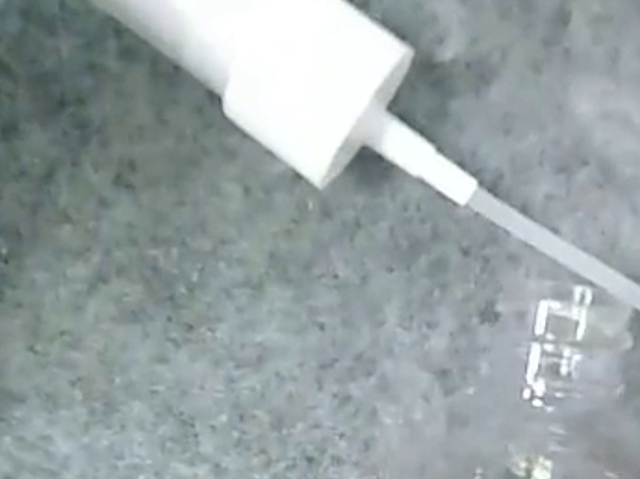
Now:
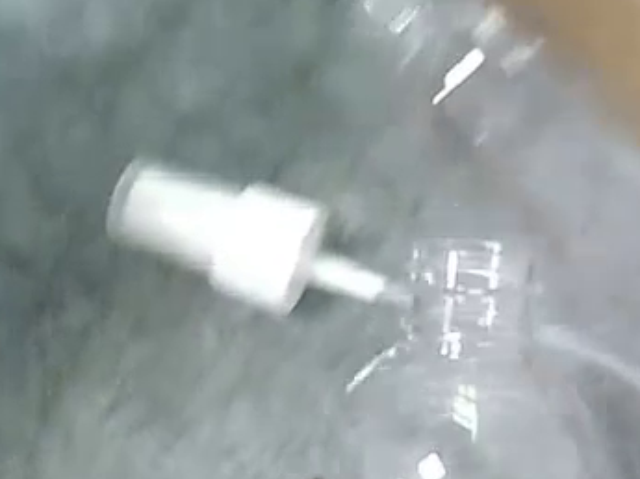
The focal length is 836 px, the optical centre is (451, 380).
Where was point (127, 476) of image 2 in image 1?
[117, 377]
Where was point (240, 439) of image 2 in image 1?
[269, 344]
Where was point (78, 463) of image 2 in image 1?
[52, 354]
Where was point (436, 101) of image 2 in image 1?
out of view
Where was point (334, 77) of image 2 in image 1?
out of view
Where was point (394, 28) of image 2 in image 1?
out of view
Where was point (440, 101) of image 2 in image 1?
out of view
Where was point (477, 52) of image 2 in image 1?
out of view
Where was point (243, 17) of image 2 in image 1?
out of view
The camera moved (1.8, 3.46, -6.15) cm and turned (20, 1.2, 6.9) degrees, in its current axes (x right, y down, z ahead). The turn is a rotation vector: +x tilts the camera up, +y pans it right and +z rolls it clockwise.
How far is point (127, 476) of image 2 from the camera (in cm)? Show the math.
In image 1: (117, 377)
Lens distortion: small
Without the rotation = (117, 377) rotated by (-20, -1.2, -6.9) degrees = (92, 728)
Parallax in y = 728 - 476 = 252 px
Pixels from centre = 728 - 380 = 348 px
Depth = (focal length · move down - pixels from centre · move ahead) / parallax = (836 · 3.46 - 348 · (-6.15)) / 252 = (2892.56 - (-2140.2)) / 252 = 5032.76 / 252 = 20.0 cm
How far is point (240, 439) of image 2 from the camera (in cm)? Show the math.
In image 1: (269, 344)
Lens distortion: small
Without the rotation = (269, 344) rotated by (-20, -1.2, -6.9) degrees = (256, 669)
Parallax in y = 669 - 439 = 230 px
Pixels from centre = 669 - 380 = 289 px
Depth = (focal length · move down - pixels from centre · move ahead) / parallax = (836 · 3.46 - 289 · (-6.15)) / 230 = (2892.56 - (-1777.35)) / 230 = 4669.91 / 230 = 20.3 cm
